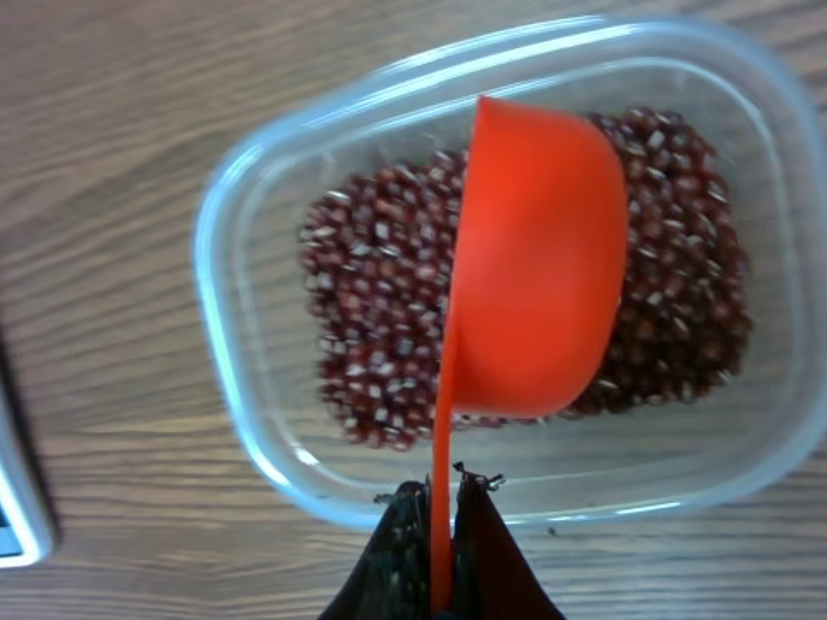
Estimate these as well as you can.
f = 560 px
Query: Could you tell me how far to the left or right the orange scoop at (538, 259) is from the fingers? (Unit: millimetres) Format: JSON Positive means right.
Result: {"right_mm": 15}
Query: State the up/down offset of the orange scoop at (538, 259) from the gripper's pointing line in the tool frame. (Unit: millimetres) Format: JSON Use signs: + is down.
Result: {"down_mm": -38}
